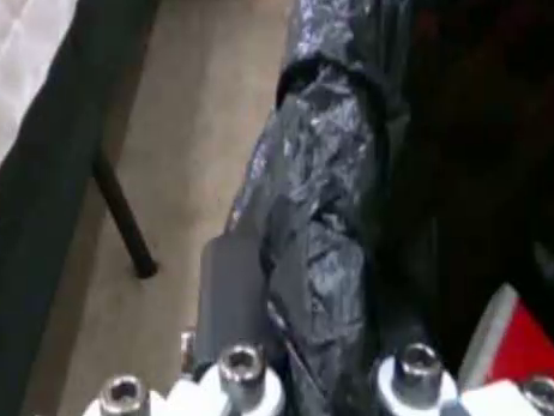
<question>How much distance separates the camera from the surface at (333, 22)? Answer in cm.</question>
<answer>11.8 cm</answer>
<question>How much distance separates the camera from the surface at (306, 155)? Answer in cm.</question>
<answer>11.1 cm</answer>
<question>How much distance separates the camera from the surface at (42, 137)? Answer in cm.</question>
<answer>52.4 cm</answer>
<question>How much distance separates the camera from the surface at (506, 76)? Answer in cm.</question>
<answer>17.5 cm</answer>
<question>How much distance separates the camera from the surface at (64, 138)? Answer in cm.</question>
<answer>56.6 cm</answer>
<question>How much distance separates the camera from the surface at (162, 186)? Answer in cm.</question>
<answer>92.1 cm</answer>
